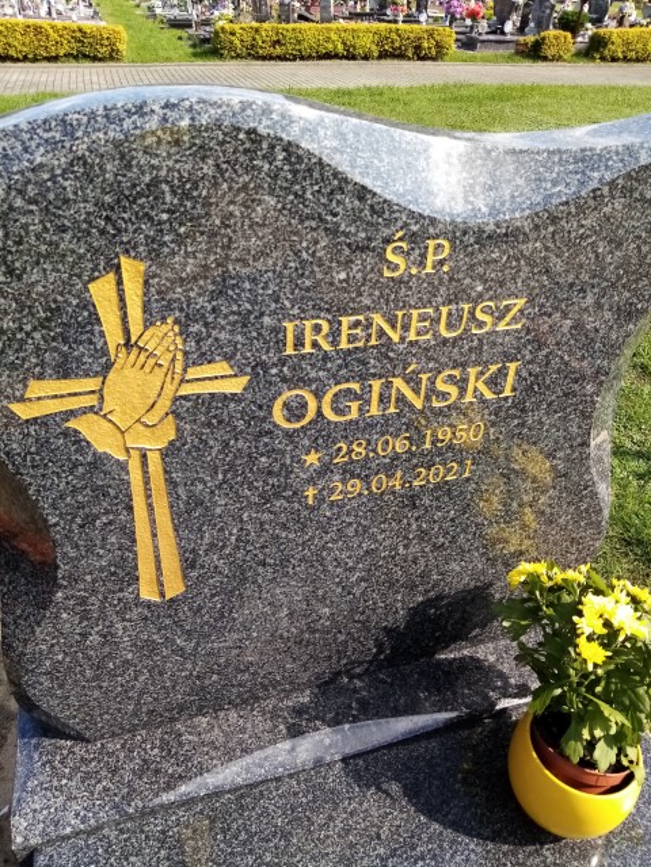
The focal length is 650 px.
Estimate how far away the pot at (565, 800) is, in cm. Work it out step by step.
Opposite edges: (509, 743), (627, 817)
Real span ≈ 18.6 cm
Span in pixels = √((627 − 509)² + (817 − 743)²) = 139 px
Depth = focal length × real span / span in pixels = 650 × 18.6 / 139 = 87.0 cm
